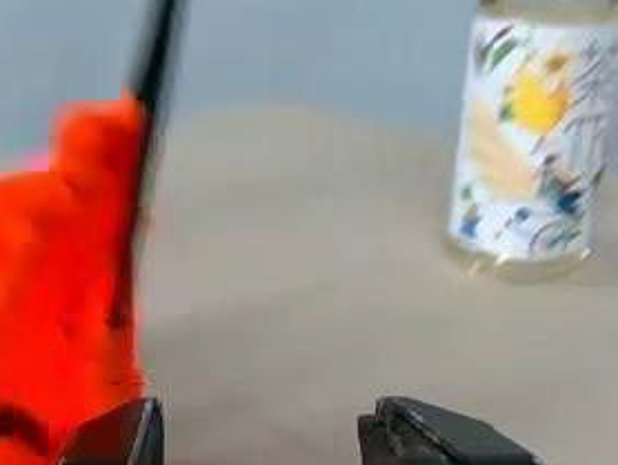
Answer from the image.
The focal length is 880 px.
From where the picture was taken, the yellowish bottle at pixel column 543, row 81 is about 16 inches away.
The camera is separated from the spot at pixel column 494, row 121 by 17 inches.
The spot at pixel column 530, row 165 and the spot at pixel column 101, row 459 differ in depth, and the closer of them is the spot at pixel column 101, row 459.
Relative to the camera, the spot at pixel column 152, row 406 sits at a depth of 4 inches.
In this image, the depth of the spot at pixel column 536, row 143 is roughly 16 inches.
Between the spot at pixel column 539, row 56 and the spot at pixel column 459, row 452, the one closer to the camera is the spot at pixel column 459, row 452.
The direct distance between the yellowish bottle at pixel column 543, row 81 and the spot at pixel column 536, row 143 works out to 1 inch.
